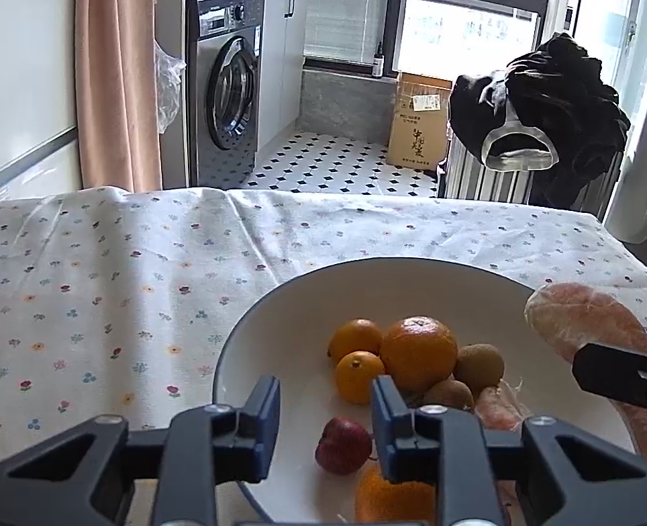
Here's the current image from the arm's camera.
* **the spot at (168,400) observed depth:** 0.237 m
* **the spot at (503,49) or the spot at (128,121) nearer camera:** The spot at (128,121)
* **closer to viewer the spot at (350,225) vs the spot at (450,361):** The spot at (450,361)
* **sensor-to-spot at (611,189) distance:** 1.141 m
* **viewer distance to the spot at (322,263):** 0.361 m
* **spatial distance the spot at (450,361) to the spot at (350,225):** 0.196 m
